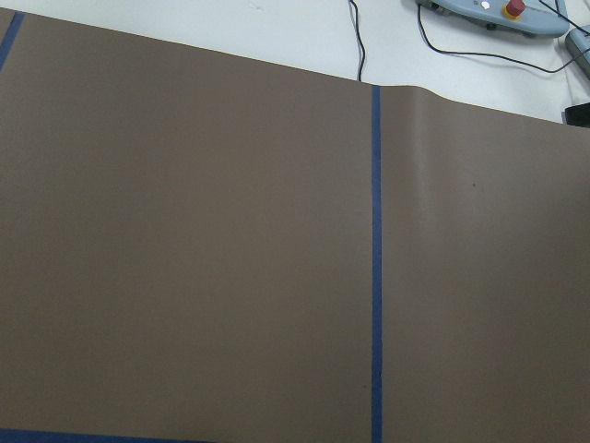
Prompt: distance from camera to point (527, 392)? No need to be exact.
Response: 0.42 metres.

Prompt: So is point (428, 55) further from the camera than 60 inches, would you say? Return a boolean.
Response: False

